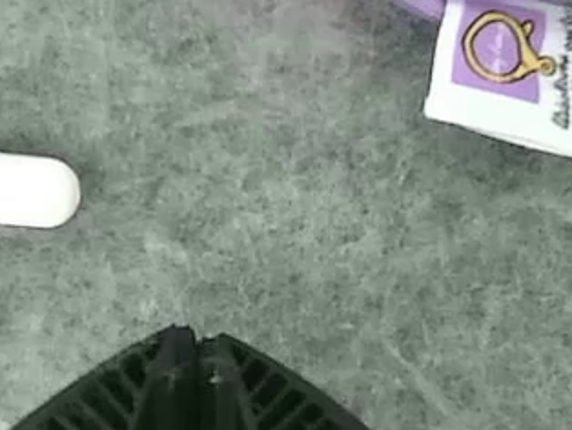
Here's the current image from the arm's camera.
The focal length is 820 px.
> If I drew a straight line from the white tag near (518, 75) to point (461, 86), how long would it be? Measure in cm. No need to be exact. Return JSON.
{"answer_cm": 1}
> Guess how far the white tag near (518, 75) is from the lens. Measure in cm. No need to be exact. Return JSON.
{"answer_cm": 13}
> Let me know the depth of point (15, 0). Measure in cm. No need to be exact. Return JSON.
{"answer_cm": 14}
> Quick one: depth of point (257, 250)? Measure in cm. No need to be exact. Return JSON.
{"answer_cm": 14}
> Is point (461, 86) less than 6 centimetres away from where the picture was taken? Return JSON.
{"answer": false}
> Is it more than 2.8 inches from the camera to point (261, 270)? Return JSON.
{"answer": true}
